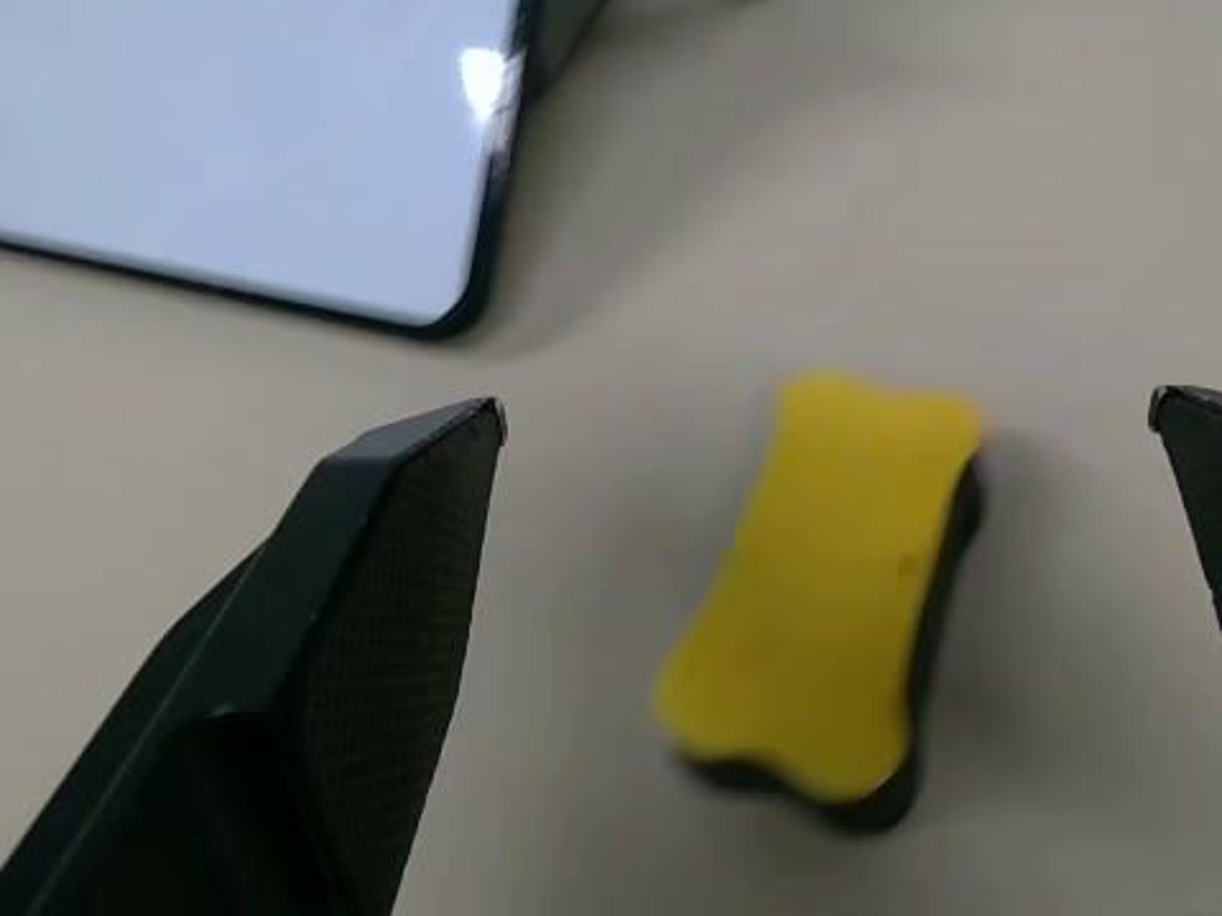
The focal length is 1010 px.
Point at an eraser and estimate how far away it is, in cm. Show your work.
Position in the image: (827, 600)
Edge pixels: (773, 791), (870, 386)
Size in the image = sqrt((870 - 773)**2 + (791 - 386)**2) = 416 px
Physical size ~ 6.3 cm
Depth = focal length * physical size / size in the image = 1010 * 6.3 / 416 = 15.3 cm
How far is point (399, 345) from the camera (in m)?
0.218
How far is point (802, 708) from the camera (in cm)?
14.0
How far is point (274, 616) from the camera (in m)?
0.063
